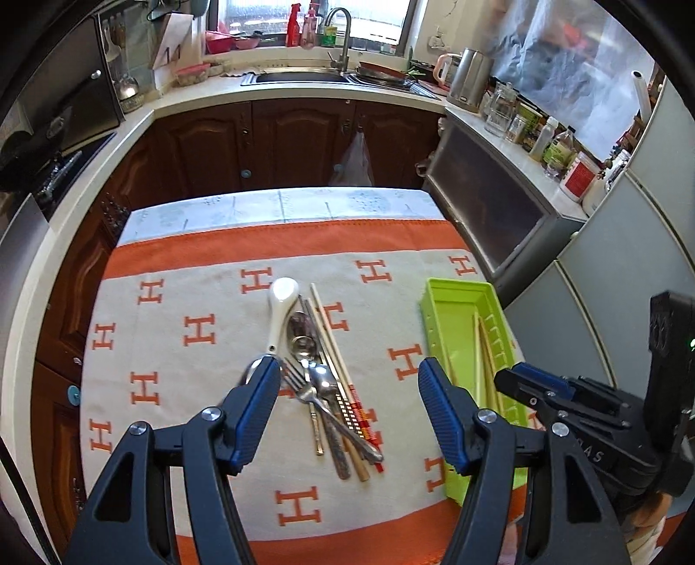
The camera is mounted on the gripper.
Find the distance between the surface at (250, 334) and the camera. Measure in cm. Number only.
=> 32.3
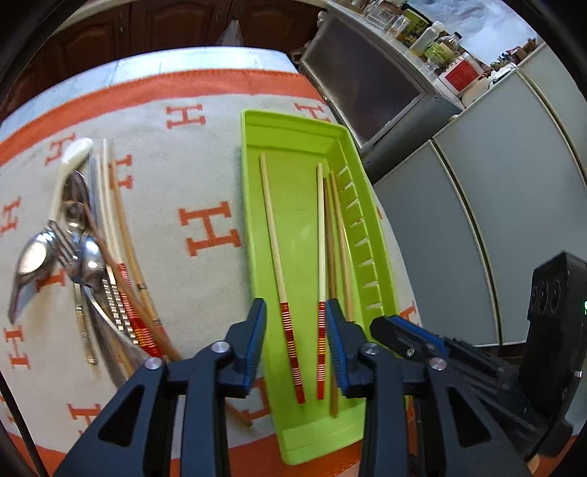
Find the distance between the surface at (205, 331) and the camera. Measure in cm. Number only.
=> 15.9
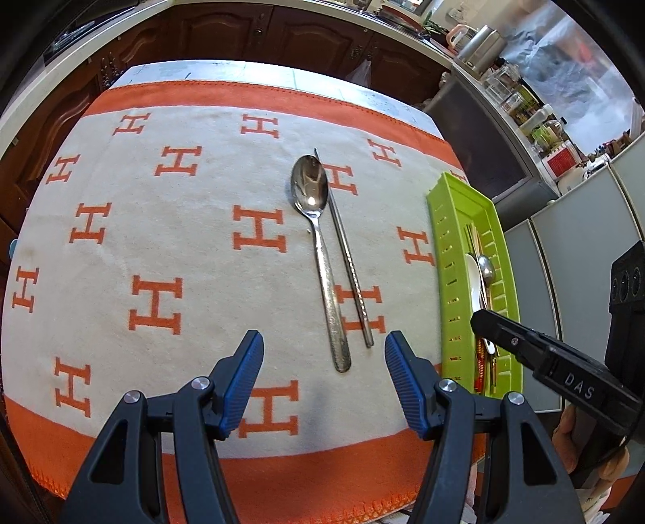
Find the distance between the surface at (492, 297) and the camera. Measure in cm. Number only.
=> 28.3
